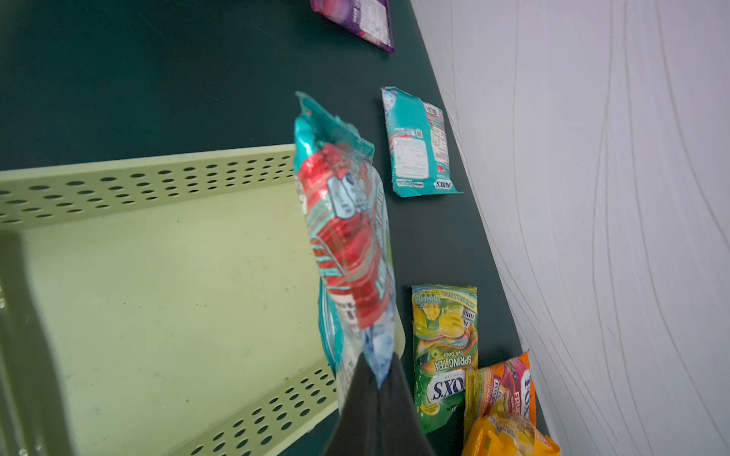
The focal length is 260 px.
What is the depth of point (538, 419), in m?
0.48
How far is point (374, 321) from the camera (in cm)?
7.4
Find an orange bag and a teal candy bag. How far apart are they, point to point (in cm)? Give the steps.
Orange bag: pixel (503, 434), depth ~ 33.4 cm
Teal candy bag: pixel (414, 119), depth ~ 42.5 cm
Gap in the image plane ~ 43.0 cm
Depth gap = 42.5 - 33.4 = 9.1 cm
Total distance = sqrt(gap in the image plane**2 + depth gap**2) = sqrt(43.0**2 + 9.1**2) = 44.0 cm
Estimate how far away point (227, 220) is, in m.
0.27
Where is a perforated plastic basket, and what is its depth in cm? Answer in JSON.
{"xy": [173, 293], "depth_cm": 23.4}
